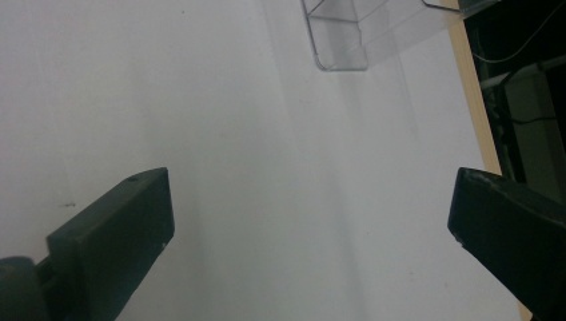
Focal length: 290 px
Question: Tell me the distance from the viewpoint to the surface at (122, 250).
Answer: 0.065 m.

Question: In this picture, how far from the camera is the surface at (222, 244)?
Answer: 0.166 m.

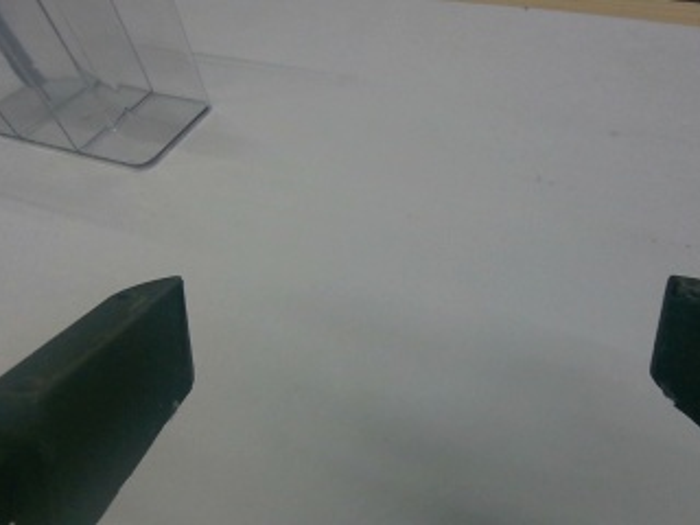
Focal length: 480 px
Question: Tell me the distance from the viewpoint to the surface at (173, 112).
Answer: 0.239 m.

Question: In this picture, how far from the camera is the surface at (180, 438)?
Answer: 0.151 m.

